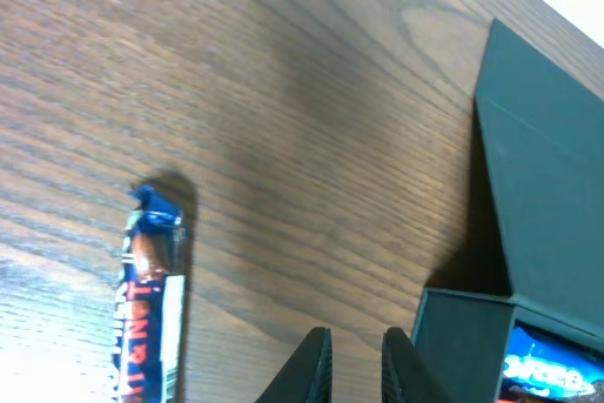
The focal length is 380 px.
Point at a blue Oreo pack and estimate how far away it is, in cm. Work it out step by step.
Pixel: (551, 370)
Edges: (562, 401), (580, 352)
Size in the image = √((580 - 562)² + (401 - 352)²) = 52 px
Physical size ≈ 3.8 cm
Depth = focal length × physical size / size in the image = 380 × 3.8 / 52 = 27.8 cm
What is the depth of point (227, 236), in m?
0.223
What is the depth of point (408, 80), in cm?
28.8
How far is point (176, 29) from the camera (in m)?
0.220
